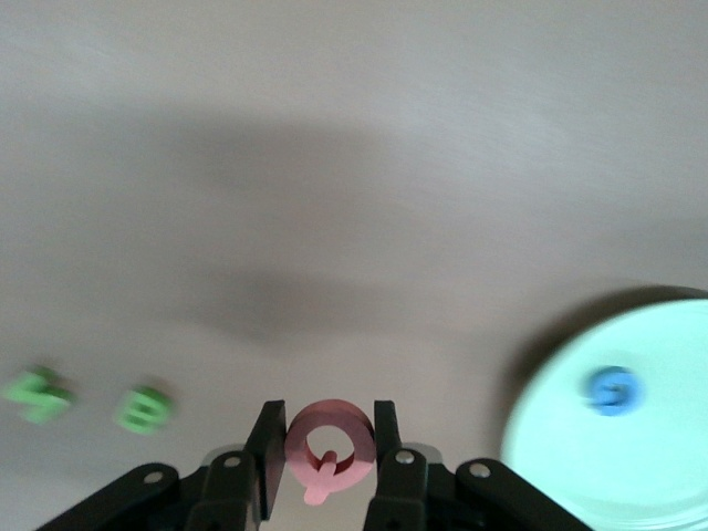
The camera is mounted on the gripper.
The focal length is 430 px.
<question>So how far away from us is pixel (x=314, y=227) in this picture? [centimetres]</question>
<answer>Pixel (x=314, y=227) is at a depth of 25.0 cm.</answer>
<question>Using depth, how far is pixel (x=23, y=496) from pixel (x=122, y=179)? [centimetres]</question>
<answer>In the real scene, pixel (x=23, y=496) and pixel (x=122, y=179) are separated by 25.9 cm, point to point.</answer>
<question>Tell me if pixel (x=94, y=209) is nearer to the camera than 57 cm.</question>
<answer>yes</answer>
